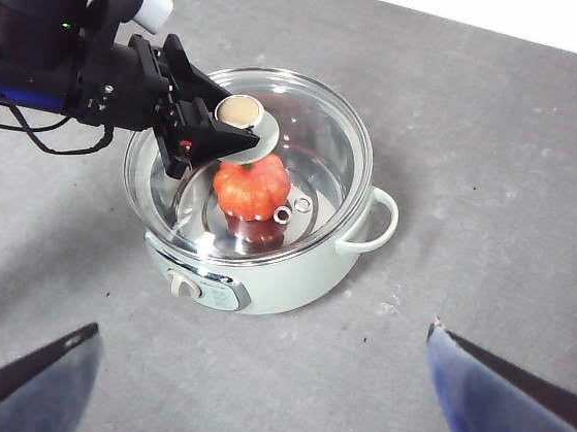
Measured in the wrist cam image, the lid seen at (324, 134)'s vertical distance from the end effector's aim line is 0.1cm up.
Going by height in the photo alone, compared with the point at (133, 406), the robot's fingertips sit higher.
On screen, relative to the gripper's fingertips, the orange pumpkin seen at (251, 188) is higher.
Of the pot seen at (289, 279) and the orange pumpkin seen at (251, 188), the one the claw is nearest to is the pot.
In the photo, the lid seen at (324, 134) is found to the right of the gripper.
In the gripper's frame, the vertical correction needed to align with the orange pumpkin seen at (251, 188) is 4.6cm down.
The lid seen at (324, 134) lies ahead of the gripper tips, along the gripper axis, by 41.0cm.
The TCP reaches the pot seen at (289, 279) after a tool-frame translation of 2.2cm right, 11.4cm down and 27.6cm forward.
